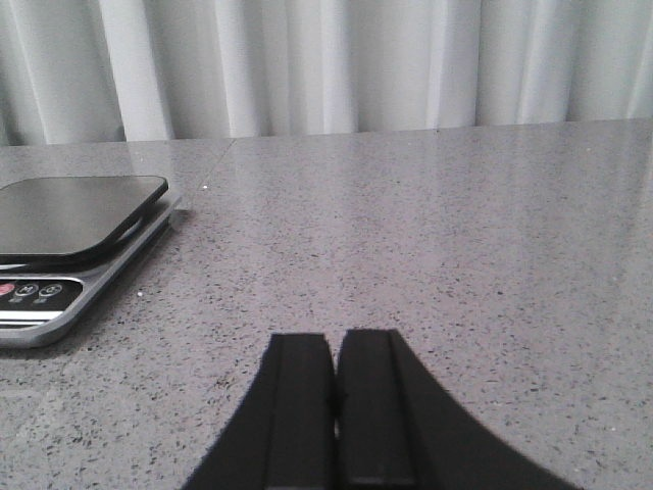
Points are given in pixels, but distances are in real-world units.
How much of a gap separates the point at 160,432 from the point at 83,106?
2.003 feet

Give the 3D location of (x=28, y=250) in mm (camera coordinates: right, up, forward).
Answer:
(-182, -11, 312)

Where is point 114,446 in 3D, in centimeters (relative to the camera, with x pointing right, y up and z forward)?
(-9.0, -9.2, 21.8)

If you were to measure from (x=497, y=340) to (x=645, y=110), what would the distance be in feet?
1.920

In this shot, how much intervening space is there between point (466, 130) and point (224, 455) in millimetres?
665

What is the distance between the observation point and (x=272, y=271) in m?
0.350

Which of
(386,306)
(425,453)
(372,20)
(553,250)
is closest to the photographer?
(425,453)

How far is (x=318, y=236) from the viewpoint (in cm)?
39.8

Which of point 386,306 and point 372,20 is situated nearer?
point 386,306

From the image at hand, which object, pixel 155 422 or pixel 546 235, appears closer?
pixel 155 422

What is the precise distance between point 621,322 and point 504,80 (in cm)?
49.5

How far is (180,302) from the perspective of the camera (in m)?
0.318

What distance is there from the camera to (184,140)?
2.300ft

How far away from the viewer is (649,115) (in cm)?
69.1

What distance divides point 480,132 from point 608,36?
0.206 meters

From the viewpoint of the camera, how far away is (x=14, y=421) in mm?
234

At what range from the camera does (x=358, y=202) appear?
0.459 meters

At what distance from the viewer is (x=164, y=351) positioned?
0.274 metres

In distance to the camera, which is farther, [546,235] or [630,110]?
[630,110]

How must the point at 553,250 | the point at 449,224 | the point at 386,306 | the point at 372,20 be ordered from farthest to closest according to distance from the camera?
1. the point at 372,20
2. the point at 449,224
3. the point at 553,250
4. the point at 386,306

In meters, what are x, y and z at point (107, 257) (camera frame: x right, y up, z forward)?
(-0.140, -0.016, 0.327)

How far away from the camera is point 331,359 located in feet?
0.322

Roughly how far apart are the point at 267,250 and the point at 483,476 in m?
0.323
